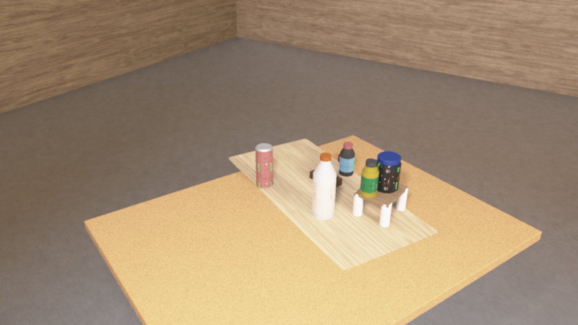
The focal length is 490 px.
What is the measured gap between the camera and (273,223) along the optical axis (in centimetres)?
136.2

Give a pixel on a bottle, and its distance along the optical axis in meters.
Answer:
(369, 179), 1.320 meters

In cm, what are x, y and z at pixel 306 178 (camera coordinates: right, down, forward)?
(5.7, 5.1, 158.3)

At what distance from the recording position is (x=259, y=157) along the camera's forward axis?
147.3 centimetres

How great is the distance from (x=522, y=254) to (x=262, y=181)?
58.45 inches

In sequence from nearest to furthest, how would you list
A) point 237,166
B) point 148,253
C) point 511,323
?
point 148,253, point 237,166, point 511,323

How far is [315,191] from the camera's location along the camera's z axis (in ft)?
4.418

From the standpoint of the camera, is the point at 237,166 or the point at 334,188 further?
the point at 237,166

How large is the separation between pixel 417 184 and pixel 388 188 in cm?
24.0

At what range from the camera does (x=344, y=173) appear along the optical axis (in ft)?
5.217

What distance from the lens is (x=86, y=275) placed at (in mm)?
2173

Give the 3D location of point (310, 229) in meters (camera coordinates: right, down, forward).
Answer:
(0.059, 0.181, 1.338)

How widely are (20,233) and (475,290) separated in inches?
84.97

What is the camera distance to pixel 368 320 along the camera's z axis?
3.447 feet

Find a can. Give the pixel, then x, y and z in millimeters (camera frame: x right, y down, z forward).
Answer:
[264,166], at (-74, 11, 1482)

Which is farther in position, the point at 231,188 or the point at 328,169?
the point at 231,188

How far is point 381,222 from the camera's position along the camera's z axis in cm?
134.9

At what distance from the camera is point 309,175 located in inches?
62.92

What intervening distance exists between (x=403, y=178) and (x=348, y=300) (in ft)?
1.964

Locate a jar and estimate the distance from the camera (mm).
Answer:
(388, 171), 1330 mm
